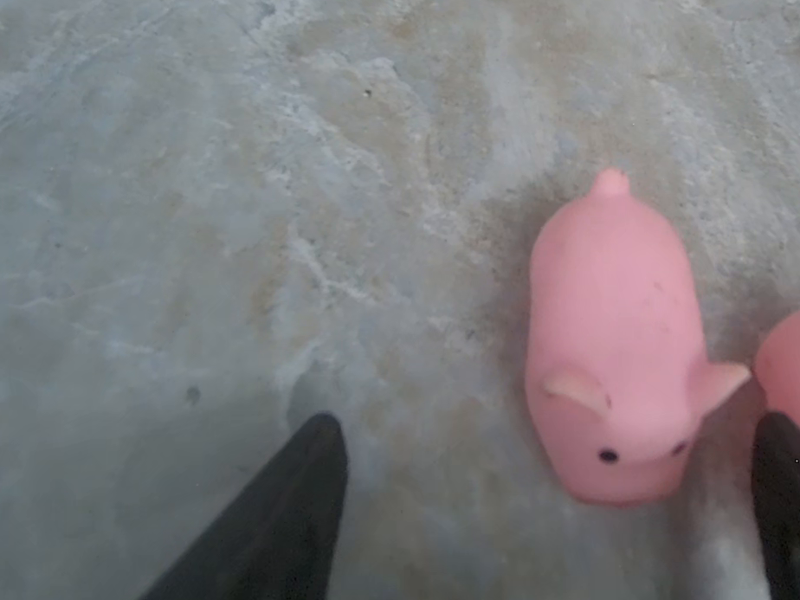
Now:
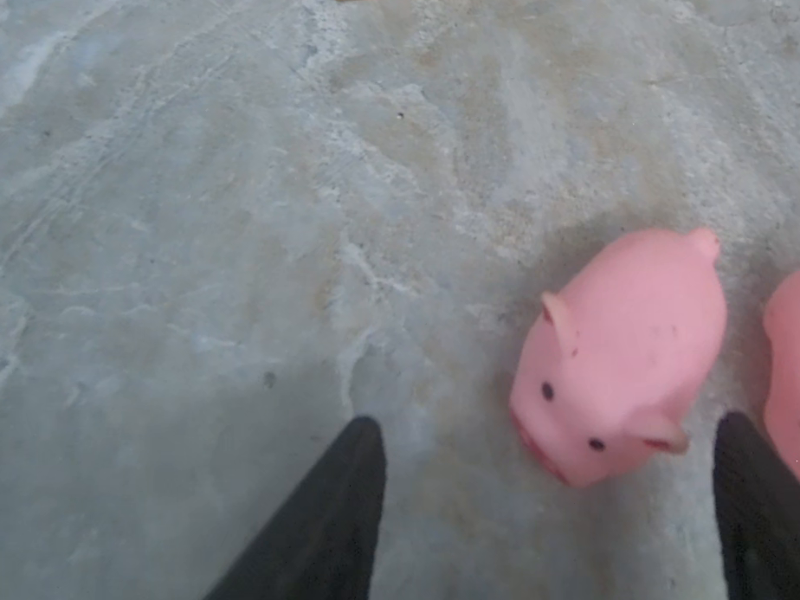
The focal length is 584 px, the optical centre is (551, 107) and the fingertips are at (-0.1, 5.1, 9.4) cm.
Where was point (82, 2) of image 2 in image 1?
out of view
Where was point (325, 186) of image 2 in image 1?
[274, 169]
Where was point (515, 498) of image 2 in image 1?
[475, 547]
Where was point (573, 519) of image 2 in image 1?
[541, 573]
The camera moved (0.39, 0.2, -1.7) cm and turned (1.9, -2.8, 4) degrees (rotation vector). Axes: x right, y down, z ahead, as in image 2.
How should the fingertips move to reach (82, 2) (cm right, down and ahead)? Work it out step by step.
In image 1: out of view, so can't triangulate
Depth by eye ≈ 15.7 cm
Right of the camera = (x - centre x) × depth / focal length = (82 - 551) × 15.7 / 584 = -12.6 cm
Down from the camera = (y - centre y) × depth / focal length = (2 - 107) × 15.7 / 584 = -2.8 cm
From the fingertips = (right, down, depth) - fingertips = (-12.6, -2.8, 15.7) - (-0.1, 5.1, 9.4) = (-12.5, -7.9, 6.3) cm
Would closing now pinch that exact spot? no
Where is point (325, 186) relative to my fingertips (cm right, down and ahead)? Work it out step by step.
In image 1: (274, 169)
Lens distortion: small
Without the rotation = (274, 169) rotated by (-1.9, 2.8, -4) degrees = (313, 205)
Disparity in y = 205 - 186 = 19 px
Pixels from centre = 205 - 107 = 98 px
Depth = (focal length × move down - pixels from centre × move ahead) / disparity = (584 × 0.2 - 98 × (-1.7)) / 19 = (116.8 - (-166.6)) / 19 = 283.4 / 19 = 14.9 cm
Right of the camera = (x - centre x) × depth / focal length = (325 - 551) × 14.9 / 584 = -5.8 cm
Down from the camera = (y - centre y) × depth / focal length = (186 - 107) × 14.9 / 584 = 2.0 cm
From the fingertips = (right, down, depth) - fingertips = (-5.8, 2.0, 14.9) - (-0.1, 5.1, 9.4) = (-5.7, -3.1, 5.5) cm
Would closing now pinch that exact spot? no
